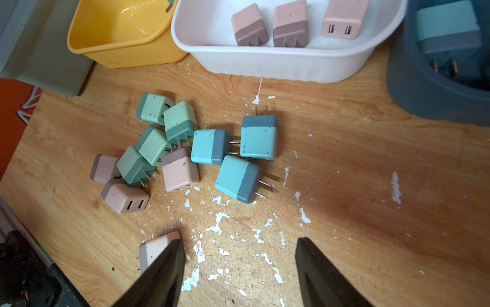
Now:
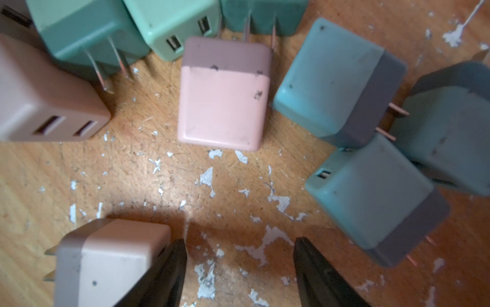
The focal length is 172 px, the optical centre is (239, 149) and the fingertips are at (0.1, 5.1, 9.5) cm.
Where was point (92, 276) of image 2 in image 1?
[150, 254]
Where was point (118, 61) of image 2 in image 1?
[146, 175]
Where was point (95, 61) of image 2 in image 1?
[139, 179]
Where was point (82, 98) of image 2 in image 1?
[138, 192]
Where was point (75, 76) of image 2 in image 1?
[135, 187]
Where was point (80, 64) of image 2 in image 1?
[135, 182]
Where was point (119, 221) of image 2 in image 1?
[159, 236]
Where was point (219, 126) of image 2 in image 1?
[176, 180]
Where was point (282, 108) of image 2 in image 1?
[198, 162]
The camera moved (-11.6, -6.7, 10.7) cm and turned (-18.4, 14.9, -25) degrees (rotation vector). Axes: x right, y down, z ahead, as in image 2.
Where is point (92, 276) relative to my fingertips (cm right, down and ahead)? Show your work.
Match in image 1: (150, 254)
Lens distortion: small
Without the rotation = (150, 254) rotated by (18.4, -14.9, 25) degrees = (67, 144)
Shift in y = 144 - 276 = -132 px
Pixels from centre = 144 - 149 = -5 px
Depth = (focal length · move down - pixels from centre · move ahead) / shift = (172 · (-6.7) - (-5) · 10.7) / (-132) = (-1152.4 - (-53.5)) / (-132) = -1098.9 / (-132) = 8.3 cm
Right of the camera ≈ -7.1 cm
Down from the camera ≈ 5.8 cm
Offset = (right, down, depth) - fingertips = (-7.1, 5.8, 8.3) - (0.1, 5.1, 9.5) = (-7.2, 0.7, -1.2) cm
If I closed now, would that point be between the fingertips? no
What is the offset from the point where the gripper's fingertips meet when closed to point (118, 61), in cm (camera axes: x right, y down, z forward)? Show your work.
Match in image 1: (146, 175)
Lens distortion: small
Without the rotation = (146, 175) rotated by (18.4, -14.9, 25) degrees = (82, 55)
Shift in x = 82 - 118 = -36 px
Pixels from centre = 82 - 239 = -157 px
Depth = (focal length · move right - pixels from centre · move ahead) / shift = (172 · (-11.6) - (-157) · 10.7) / (-36) = (-1995.2 - (-1679.9)) / (-36) = -315.3 / (-36) = 8.8 cm
Right of the camera ≈ -6.2 cm
Down from the camera ≈ -4.3 cm
Offset = (right, down, depth) - fingertips = (-6.2, -4.3, 8.8) - (0.1, 5.1, 9.5) = (-6.3, -9.4, -0.7) cm
If I closed now, would that point be between the fingertips? no
